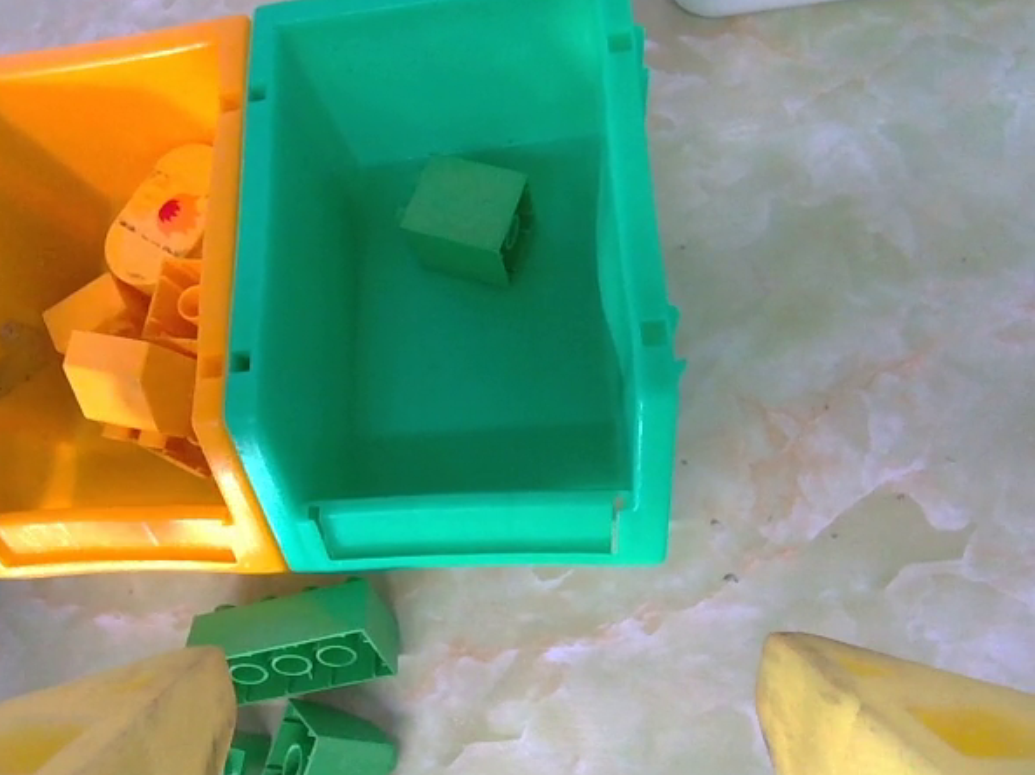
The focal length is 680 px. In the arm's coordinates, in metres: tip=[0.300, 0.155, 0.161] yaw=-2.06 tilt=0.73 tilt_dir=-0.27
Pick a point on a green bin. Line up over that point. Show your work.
Green bin: pixel (442, 522)
Going straight down, the gripper lands at: (580, 627)
Offset right in the image: about -0.037 m
Offset up in the image: about 0.033 m
Image right, in the arm's axes = (cos(yaw), sin(yaw)) = (cos(-2.06), sin(-2.06)) = (-0.470, -0.883)
Image up, in the arm's axes = (-sin(yaw), cos(yaw)) = (0.883, -0.470)
Move = offset right * image right + offset up * image up = -0.037 * (-0.470, -0.883) + 0.033 * (0.883, -0.470) = (0.047, 0.017) m
New position = tip + move = (0.300, 0.155) + (0.047, 0.017) = (0.347, 0.172) m
Distance to move = sqrt(0.047^2 + 0.017^2) = 0.050 m
Already lined up (within 0.02 m)? 0.050 >= 0.02, so no
